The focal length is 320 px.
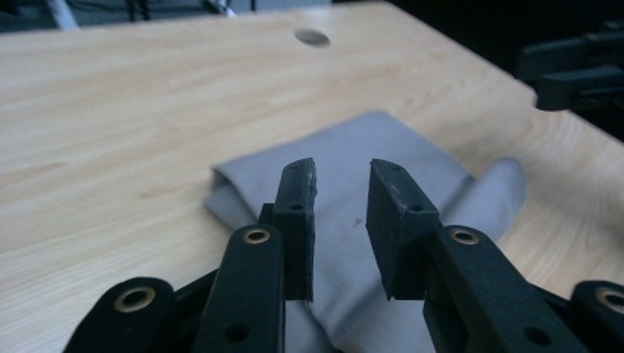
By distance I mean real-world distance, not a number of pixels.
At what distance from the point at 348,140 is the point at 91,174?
0.668 feet

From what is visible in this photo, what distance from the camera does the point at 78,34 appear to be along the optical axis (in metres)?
0.34

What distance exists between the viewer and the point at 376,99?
36.6 cm

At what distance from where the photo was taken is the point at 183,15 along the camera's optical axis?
1647mm

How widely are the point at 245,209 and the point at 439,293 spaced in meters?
0.17

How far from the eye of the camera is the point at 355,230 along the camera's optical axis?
228mm

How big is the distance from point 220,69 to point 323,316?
10.80 inches

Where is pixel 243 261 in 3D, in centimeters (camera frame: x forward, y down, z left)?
(6.4, 1.7, 1.4)

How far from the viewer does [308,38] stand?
45.6 cm

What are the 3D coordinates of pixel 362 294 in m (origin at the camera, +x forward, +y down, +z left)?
(0.194, 0.072, -0.031)

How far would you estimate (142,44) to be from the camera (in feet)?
1.14

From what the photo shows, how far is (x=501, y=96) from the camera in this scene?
0.43 metres

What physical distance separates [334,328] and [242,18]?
415 millimetres

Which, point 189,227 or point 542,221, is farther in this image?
point 542,221

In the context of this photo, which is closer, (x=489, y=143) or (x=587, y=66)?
(x=587, y=66)

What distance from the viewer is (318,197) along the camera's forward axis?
24.2cm

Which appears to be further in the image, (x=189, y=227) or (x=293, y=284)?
(x=189, y=227)

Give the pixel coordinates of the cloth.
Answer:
[381,153]
